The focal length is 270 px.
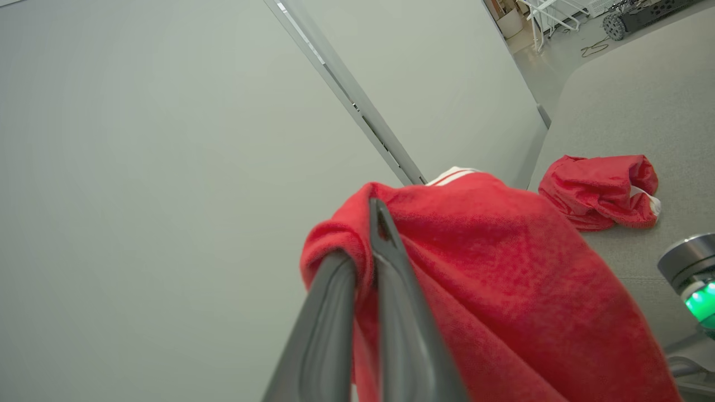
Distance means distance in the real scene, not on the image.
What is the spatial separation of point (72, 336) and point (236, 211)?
0.936 feet

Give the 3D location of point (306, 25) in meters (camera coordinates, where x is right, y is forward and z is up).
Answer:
(-0.127, 0.639, 0.390)

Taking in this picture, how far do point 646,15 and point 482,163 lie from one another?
234.7 centimetres

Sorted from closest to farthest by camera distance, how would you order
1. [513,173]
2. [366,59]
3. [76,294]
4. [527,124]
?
[76,294] < [366,59] < [513,173] < [527,124]

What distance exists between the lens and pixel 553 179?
493 millimetres

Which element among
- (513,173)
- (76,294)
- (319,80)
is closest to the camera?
(76,294)

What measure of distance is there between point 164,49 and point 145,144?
181 millimetres

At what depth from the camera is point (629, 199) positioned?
0.403m

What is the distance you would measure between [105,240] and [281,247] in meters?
0.279

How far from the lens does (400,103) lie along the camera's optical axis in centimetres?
81.5

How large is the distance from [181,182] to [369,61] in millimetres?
568

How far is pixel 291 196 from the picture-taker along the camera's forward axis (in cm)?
57.7

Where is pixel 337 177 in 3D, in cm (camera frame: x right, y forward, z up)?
(-5.4, 65.2, 3.0)

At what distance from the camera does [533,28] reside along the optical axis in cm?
335.5

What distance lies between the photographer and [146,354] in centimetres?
39.7

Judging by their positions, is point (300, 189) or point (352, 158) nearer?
point (300, 189)

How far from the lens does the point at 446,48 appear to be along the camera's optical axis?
39.35 inches

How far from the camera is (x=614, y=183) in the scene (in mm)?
402

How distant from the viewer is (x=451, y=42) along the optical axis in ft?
3.359

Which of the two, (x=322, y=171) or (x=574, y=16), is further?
(x=574, y=16)

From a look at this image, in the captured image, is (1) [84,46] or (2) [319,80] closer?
(1) [84,46]

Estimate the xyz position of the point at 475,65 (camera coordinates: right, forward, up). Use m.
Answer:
(0.470, 1.100, 0.509)

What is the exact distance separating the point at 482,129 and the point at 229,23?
2.979ft
